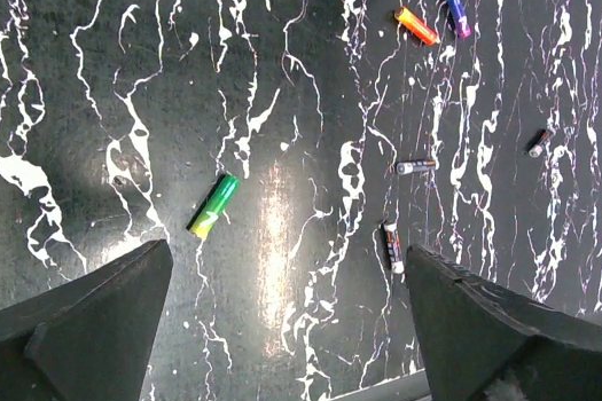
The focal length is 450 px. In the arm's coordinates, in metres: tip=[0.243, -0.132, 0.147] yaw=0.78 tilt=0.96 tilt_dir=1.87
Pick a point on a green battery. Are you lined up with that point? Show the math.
Green battery: at (201, 227)
Going straight down, the gripper lands at: (158, 212)
Error right in the image ~ 0.024 m
Error up in the image ~ -0.010 m
Image right, in the arm's axes = (cos(yaw), sin(yaw)) = (cos(0.78), sin(0.78)) = (0.711, 0.703)
Image up, in the arm's axes = (-sin(yaw), cos(yaw)) = (-0.703, 0.711)
Move = error right * image right + error up * image up = 0.024 * (0.711, 0.703) + (-0.010) * (-0.703, 0.711) = (0.024, 0.010) m
New position = tip + move = (0.243, -0.132) + (0.024, 0.010) = (0.267, -0.122) m
Distance to move = sqrt(0.024**2 + 0.010**2) = 0.026 m
Lined up (within 0.02 m)? 0.026 >= 0.02, so no
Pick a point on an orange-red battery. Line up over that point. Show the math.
Orange-red battery: at (407, 18)
Going straight down, the gripper lands at: (158, 212)
Error right in the image ~ 0.194 m
Error up in the image ~ 0.145 m
Image right, in the arm's axes = (cos(yaw), sin(yaw)) = (cos(0.78), sin(0.78)) = (0.711, 0.703)
Image up, in the arm's axes = (-sin(yaw), cos(yaw)) = (-0.703, 0.711)
Move = error right * image right + error up * image up = 0.194 * (0.711, 0.703) + 0.145 * (-0.703, 0.711) = (0.036, 0.239) m
New position = tip + move = (0.243, -0.132) + (0.036, 0.239) = (0.279, 0.107) m
Distance to move = sqrt(0.036**2 + 0.239**2) = 0.242 m
Already lined up (within 0.02 m)? 0.242 >= 0.02, so no
